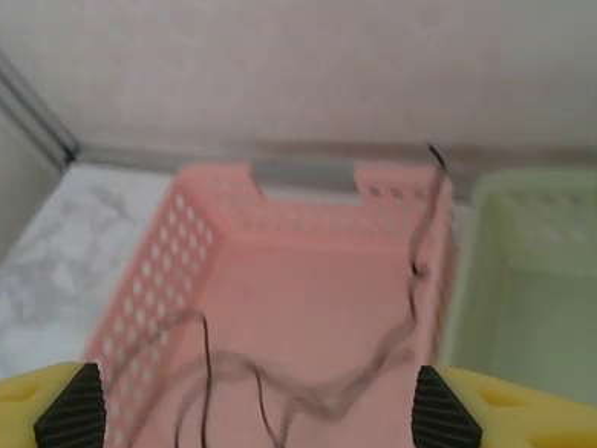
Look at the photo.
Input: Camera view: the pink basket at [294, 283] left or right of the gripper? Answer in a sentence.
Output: Pretty sure it's right.
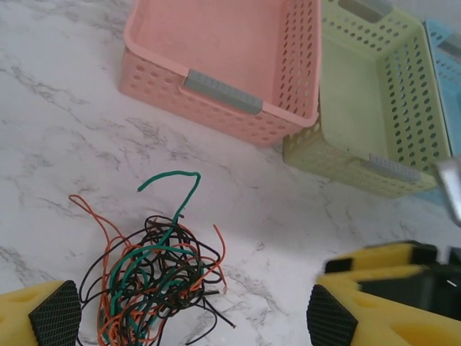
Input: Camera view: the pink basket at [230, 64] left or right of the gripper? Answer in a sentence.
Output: Pretty sure it's right.
